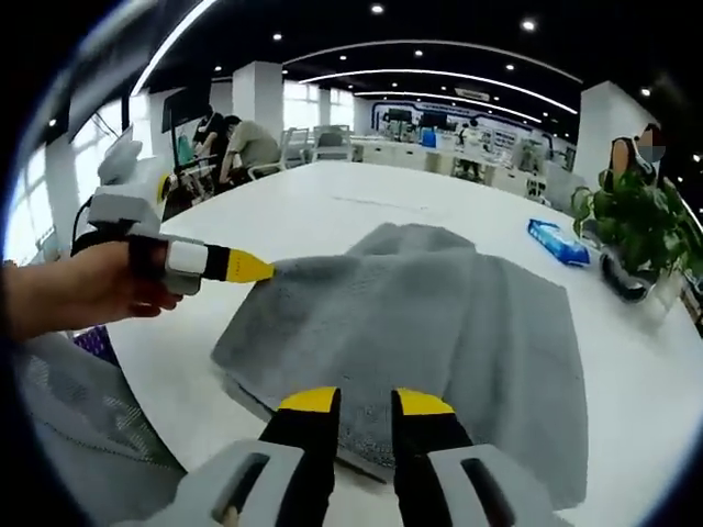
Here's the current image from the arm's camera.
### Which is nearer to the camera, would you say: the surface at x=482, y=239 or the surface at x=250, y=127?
The surface at x=482, y=239

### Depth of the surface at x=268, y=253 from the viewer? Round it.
34 centimeters

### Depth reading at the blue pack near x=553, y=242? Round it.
38 centimeters

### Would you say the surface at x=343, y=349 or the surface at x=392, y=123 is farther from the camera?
The surface at x=392, y=123

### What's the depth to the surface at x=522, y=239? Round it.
42 centimeters

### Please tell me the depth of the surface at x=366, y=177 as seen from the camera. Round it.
79 centimeters

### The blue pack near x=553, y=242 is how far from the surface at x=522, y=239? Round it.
8 centimeters

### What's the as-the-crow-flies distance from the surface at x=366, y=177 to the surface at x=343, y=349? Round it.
76 centimeters

